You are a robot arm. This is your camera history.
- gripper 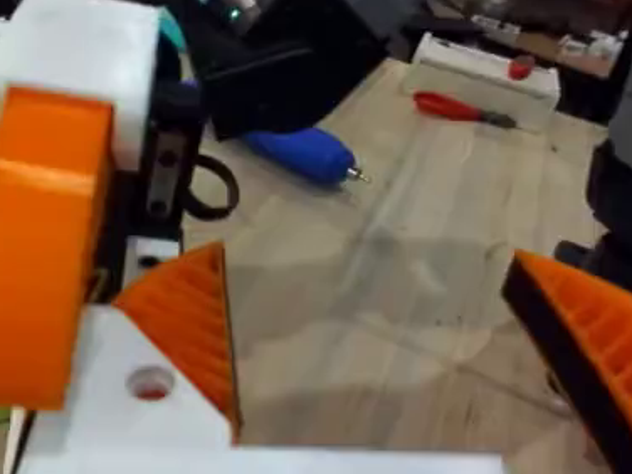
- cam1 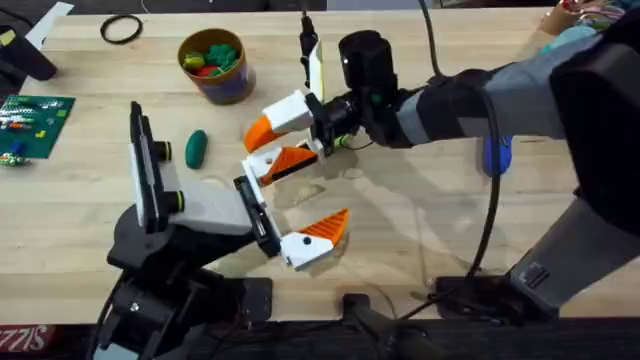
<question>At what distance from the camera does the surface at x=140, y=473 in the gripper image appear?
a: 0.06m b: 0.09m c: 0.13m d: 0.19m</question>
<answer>b</answer>
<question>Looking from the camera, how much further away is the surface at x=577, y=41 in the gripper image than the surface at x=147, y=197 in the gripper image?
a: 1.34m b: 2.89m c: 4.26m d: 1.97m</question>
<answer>a</answer>
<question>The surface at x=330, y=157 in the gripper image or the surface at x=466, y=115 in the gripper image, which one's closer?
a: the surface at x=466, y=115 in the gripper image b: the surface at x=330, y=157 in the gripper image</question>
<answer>b</answer>
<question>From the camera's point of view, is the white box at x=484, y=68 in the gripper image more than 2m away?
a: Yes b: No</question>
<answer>b</answer>
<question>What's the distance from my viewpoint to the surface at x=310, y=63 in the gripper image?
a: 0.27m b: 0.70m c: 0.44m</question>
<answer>a</answer>
